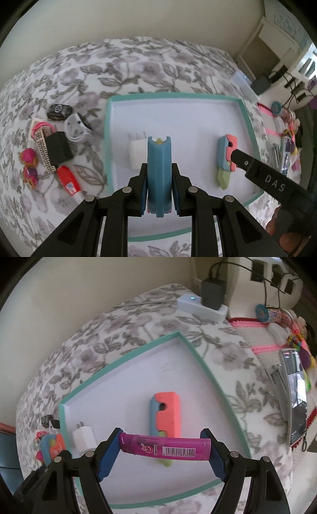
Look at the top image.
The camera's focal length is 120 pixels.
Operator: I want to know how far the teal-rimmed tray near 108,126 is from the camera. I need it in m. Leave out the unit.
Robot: 0.177
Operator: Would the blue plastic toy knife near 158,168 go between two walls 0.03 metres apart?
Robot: Yes.
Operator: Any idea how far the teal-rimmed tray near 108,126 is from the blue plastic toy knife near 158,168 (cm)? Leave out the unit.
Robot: 12.4
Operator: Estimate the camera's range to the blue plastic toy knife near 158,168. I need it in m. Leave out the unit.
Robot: 0.088
